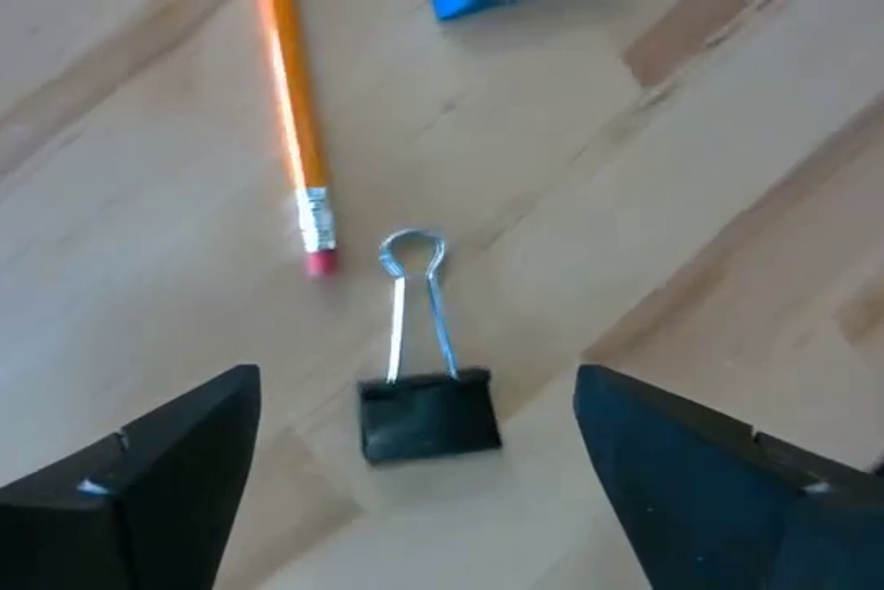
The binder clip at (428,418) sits 2.7 centimetres from the gripper's fingertips.
